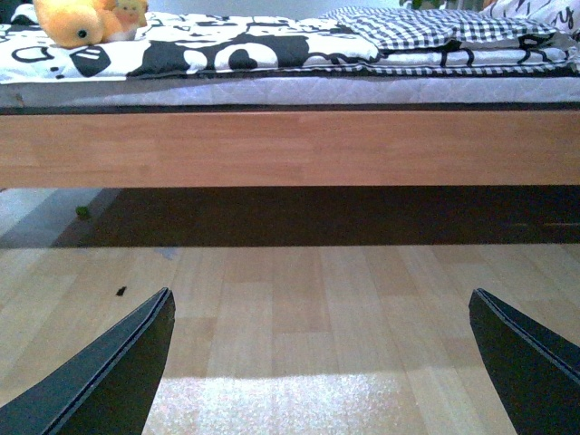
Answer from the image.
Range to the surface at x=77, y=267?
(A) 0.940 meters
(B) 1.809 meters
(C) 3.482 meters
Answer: (A)
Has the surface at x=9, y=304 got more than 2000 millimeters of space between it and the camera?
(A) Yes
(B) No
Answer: (B)
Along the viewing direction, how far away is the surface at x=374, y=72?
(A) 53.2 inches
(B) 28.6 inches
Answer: (B)
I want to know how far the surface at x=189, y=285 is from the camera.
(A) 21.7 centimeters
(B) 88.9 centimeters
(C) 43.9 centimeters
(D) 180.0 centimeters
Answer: (B)
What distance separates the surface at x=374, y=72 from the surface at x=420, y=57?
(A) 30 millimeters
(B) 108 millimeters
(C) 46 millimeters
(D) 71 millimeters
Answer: (B)
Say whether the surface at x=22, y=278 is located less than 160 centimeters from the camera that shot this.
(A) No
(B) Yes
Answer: (B)
